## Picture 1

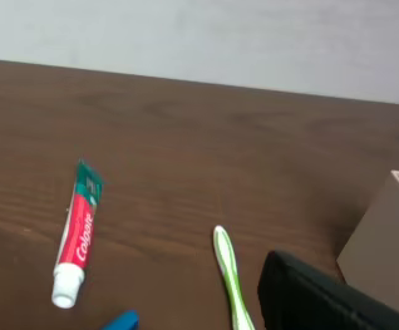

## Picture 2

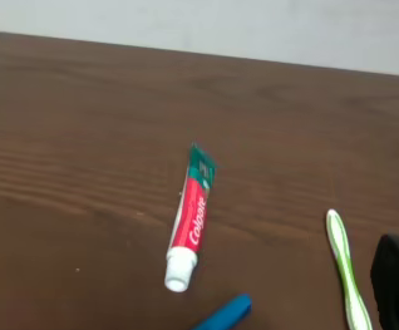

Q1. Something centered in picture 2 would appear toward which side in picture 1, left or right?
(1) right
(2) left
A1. 2

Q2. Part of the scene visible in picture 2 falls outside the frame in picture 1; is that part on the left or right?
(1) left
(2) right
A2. 1

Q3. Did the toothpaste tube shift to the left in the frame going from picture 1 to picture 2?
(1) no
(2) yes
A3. 1

